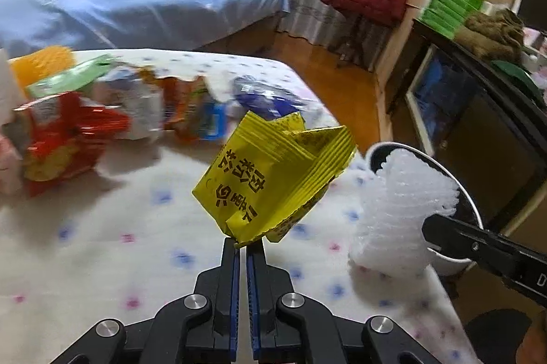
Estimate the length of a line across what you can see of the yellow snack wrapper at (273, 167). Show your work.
Real size ~ 5.5 cm
Edge pixels: (222, 230), (305, 130)
Size in pixels = sqrt((305 - 222)**2 + (230 - 130)**2) = 130 px
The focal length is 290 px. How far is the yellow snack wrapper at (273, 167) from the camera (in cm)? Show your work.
Distance from the camera = focal length * real size / size in pixels = 290 * 5.5 / 130 = 12.3 cm
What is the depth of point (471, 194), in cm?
43.6
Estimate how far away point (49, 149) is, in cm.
14.3
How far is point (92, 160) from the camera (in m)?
0.184
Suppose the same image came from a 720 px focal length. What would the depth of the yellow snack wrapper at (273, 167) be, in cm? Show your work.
Distance from the camera = focal length * real size / size in pixels = 720 * 5.5 / 130 = 30.5 cm
